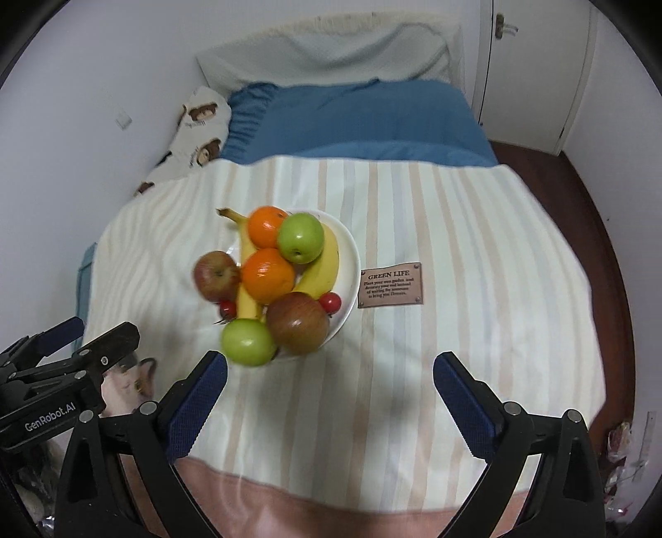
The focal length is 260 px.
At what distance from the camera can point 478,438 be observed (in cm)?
6.4

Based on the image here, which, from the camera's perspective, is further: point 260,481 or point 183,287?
point 183,287

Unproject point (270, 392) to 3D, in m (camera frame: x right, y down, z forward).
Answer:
(-0.067, 0.127, 0.266)

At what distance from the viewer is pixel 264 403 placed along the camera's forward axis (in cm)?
26.1

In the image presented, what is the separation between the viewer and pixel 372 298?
0.897 ft

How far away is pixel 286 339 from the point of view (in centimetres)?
22.7

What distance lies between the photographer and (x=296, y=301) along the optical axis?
0.233 m

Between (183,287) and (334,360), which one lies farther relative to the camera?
(183,287)

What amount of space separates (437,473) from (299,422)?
152 mm

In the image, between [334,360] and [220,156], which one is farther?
[220,156]

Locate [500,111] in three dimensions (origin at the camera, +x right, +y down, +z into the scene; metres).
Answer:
(1.130, -1.125, 1.133)

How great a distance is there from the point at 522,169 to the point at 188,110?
6.729ft

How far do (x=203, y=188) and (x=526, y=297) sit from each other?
490 millimetres

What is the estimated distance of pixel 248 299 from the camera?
29.9cm

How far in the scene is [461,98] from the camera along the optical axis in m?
0.919

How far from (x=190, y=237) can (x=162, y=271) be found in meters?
0.069

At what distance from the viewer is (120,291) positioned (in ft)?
1.088

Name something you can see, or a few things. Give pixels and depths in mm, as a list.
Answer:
- brown apple [298,323]: 225 mm
- plate [352,257]: 293 mm
